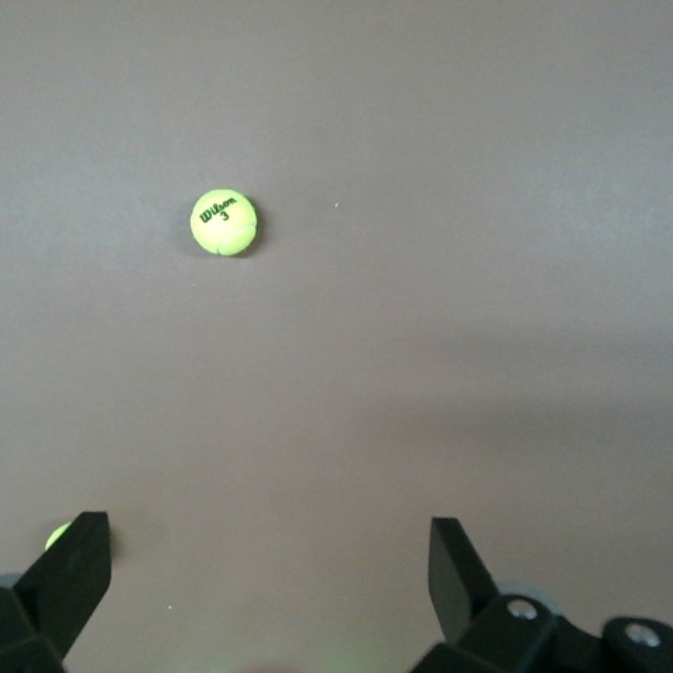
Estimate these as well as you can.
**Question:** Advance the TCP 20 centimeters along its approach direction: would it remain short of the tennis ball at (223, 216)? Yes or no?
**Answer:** yes

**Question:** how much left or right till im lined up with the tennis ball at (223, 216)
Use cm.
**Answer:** left 7.2 centimeters

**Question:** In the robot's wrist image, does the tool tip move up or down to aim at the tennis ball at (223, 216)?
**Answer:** up

